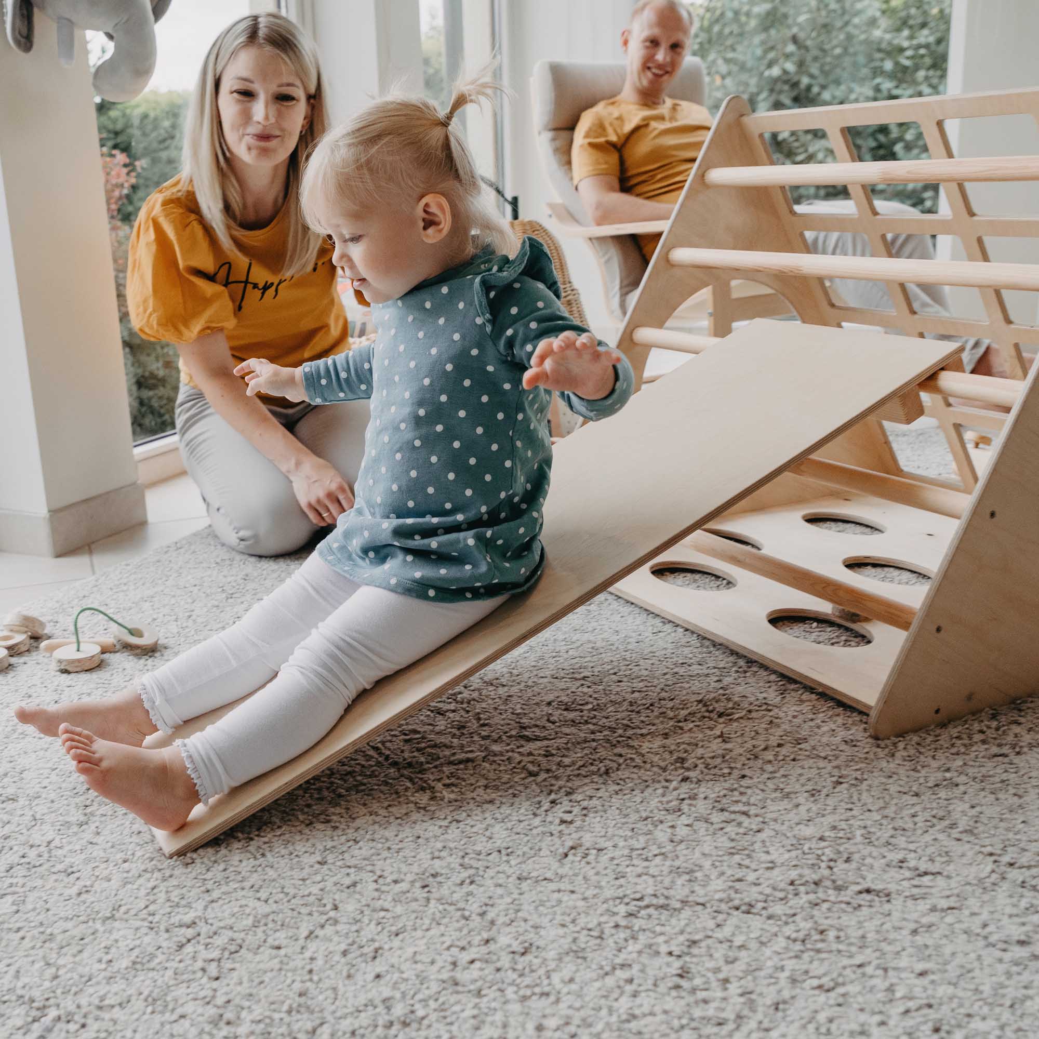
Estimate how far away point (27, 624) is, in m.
1.554
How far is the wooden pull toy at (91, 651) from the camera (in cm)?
149.8
